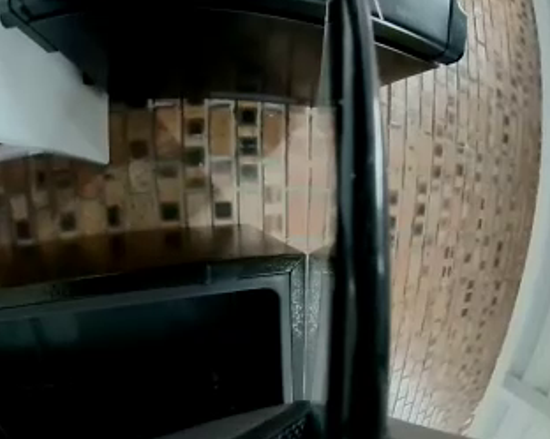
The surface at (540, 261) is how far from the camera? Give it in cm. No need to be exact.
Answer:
108 centimeters
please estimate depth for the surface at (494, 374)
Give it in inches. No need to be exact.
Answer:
44 inches
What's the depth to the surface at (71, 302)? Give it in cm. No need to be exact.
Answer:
22 centimeters
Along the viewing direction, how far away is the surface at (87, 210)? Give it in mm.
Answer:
534 millimeters
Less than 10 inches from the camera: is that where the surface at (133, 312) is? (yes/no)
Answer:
no
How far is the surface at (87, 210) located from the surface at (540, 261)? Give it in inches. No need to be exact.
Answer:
79 inches
